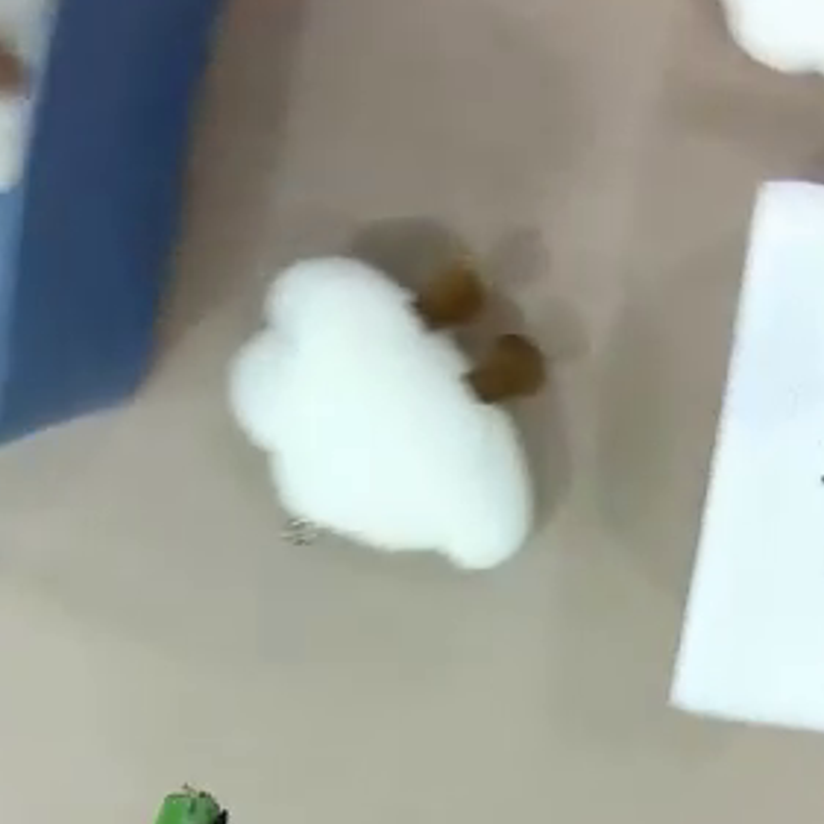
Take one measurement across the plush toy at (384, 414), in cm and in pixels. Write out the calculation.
Real size ~ 8.0 cm
Endpoints: (373, 548), (395, 282)
Size in the image = sqrt((395 - 373)**2 + (548 - 282)**2) = 267 px
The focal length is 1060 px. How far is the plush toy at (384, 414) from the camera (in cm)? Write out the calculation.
Distance = focal length * real size / size in the image = 1060 * 8.0 / 267 = 31.8 cm
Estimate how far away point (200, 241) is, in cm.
35.2
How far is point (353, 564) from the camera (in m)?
0.361
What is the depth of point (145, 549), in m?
0.386
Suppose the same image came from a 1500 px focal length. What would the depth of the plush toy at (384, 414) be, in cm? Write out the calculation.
Distance = focal length * real size / size in the image = 1500 * 8.0 / 267 = 44.9 cm
